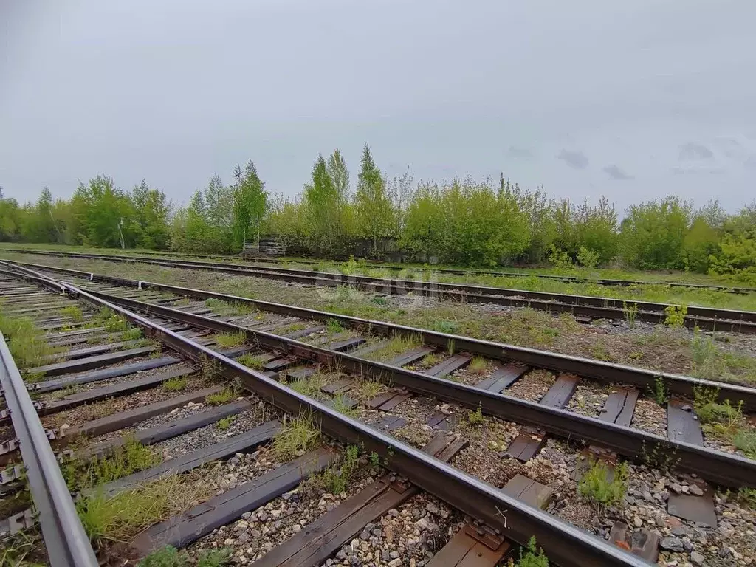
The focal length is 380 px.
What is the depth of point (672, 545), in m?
1.967
